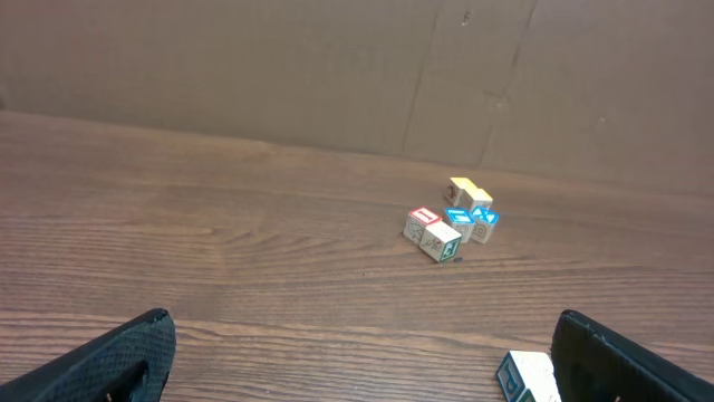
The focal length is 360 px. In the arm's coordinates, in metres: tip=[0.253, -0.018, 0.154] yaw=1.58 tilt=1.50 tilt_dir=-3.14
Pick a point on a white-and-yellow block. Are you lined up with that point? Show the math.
White-and-yellow block: at (524, 374)
Spot straight below the gripper: below the image
Offset right in the image ≈ 0.145 m
Offset up in the image ≈ 0.095 m
Image right, in the arm's axes = (cos(yaw), sin(yaw)) = (cos(1.58), sin(1.58)) = (-0.009, 1.000)
Image up, in the arm's axes = (-sin(yaw), cos(yaw)) = (-1.000, -0.009)
Move = offset right × image right + offset up × image up = 0.145 × (-0.009, 1.000) + 0.095 × (-1.000, -0.009) = (-0.096, 0.144) m
Target = tip + move = (0.253, -0.018) + (-0.096, 0.144) = (0.157, 0.126) m
Distance to move = √((-0.096)² + 0.144²) = 0.173 m
Lined up (within 0.02 m)? 0.173 ≥ 0.02, so no
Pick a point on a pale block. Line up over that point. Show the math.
Pale block: at (440, 243)
Spot straight below the gripper: below the image
Offset right in the image ≈ 0.113 m
Offset up in the image ≈ 0.247 m
Image right, in the arm's axes = (cos(yaw), sin(yaw)) = (cos(1.58), sin(1.58)) = (-0.009, 1.000)
Image up, in the arm's axes = (-sin(yaw), cos(yaw)) = (-1.000, -0.009)
Move = offset right × image right + offset up × image up = 0.113 × (-0.009, 1.000) + 0.247 × (-1.000, -0.009) = (-0.248, 0.111) m
Target = tip + move = (0.253, -0.018) + (-0.248, 0.111) = (0.005, 0.093) m
Distance to move = √((-0.248)² + 0.111²) = 0.272 m
Already lined up (within 0.02 m)? 0.272 ≥ 0.02, so no
